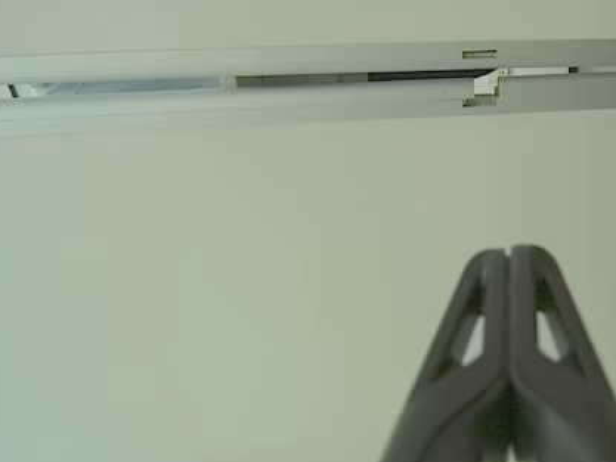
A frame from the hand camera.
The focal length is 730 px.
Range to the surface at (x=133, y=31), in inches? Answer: ~30.3 in.
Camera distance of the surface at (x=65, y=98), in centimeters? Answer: ~81.1 cm.
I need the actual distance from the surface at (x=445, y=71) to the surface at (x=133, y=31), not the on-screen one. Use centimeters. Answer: ~30.9 cm.
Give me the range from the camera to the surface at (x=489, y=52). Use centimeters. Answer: ~71.6 cm.
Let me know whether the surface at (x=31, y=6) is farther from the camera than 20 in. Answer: Yes.
